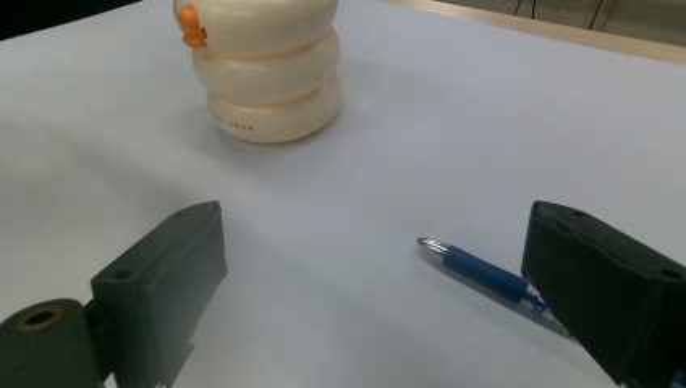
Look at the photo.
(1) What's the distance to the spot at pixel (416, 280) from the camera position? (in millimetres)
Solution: 174
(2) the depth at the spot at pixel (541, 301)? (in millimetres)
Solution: 153
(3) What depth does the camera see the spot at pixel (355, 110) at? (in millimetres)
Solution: 281
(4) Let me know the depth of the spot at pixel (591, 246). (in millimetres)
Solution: 72
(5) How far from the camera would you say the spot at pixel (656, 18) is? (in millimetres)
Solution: 1130
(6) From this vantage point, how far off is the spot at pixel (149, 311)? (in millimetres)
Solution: 61
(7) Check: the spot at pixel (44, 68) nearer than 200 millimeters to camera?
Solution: No
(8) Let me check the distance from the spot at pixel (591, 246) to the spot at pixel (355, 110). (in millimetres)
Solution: 227
